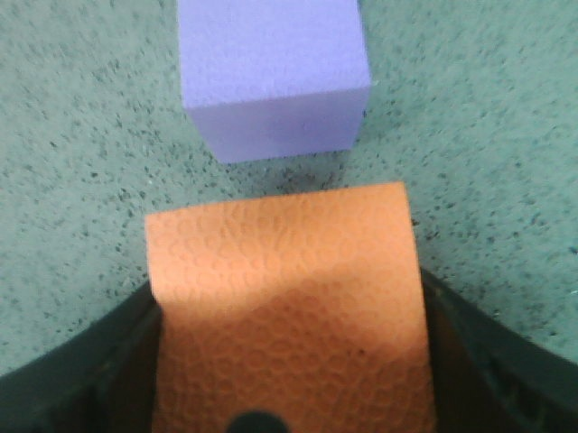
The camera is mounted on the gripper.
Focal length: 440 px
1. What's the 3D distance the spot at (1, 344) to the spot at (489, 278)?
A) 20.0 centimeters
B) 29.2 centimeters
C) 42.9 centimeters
A
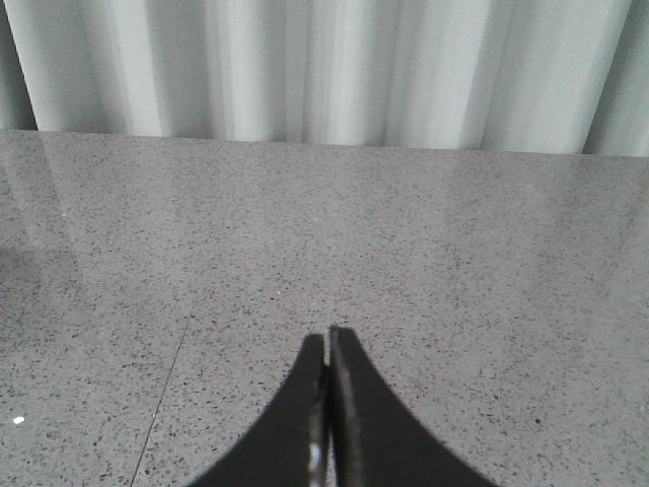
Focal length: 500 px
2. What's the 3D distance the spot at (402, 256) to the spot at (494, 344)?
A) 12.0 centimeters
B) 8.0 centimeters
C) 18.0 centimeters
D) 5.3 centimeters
A
